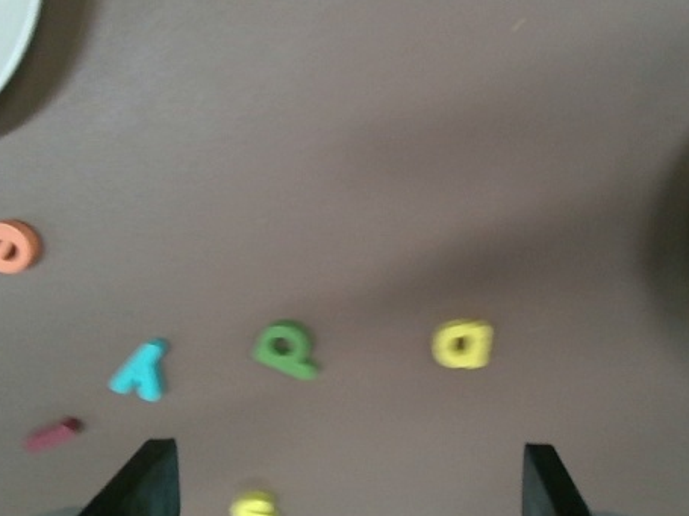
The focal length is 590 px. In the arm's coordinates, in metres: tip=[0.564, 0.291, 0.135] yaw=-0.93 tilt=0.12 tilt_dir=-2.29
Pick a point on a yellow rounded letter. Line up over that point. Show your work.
Yellow rounded letter: at (462, 345)
Going straight down, the gripper lands at: (363, 294)
Error right in the picture: about 0.051 m
Error up in the picture: about -0.030 m
Picture right, in the arm's axes = (cos(yaw), sin(yaw)) = (cos(-0.93), sin(-0.93)) = (0.598, -0.802)
Picture up, in the arm's axes = (-sin(yaw), cos(yaw)) = (0.802, 0.598)
Move = error right * picture right + error up * picture up = 0.051 * (0.598, -0.802) + (-0.030) * (0.802, 0.598) = (0.006, -0.059) m
Target = tip + move = (0.564, 0.291) + (0.006, -0.059) = (0.570, 0.232) m
Length of the move = sqrt(0.006^2 + (-0.059)^2) = 0.059 m
Lined up already (within 0.02 m)? 0.059 >= 0.02, so no
